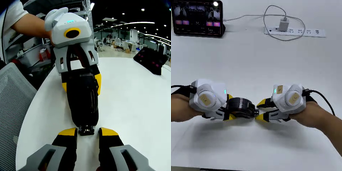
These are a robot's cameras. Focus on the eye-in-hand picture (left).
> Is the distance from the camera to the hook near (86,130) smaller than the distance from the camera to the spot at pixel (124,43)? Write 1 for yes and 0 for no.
1
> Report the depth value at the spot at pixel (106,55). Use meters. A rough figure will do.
The distance between the lens and the spot at pixel (106,55) is 2.59 m.
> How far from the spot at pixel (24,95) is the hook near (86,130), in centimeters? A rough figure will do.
The actual distance between the hook near (86,130) and the spot at pixel (24,95) is close to 24 cm.
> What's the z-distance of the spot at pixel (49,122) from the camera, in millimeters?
In camera coordinates, the spot at pixel (49,122) has a depth of 134 mm.
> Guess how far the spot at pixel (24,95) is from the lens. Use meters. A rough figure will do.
The camera sees the spot at pixel (24,95) at a depth of 0.20 m.
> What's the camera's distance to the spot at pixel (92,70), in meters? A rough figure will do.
Relative to the camera, the spot at pixel (92,70) sits at a depth of 0.16 m.
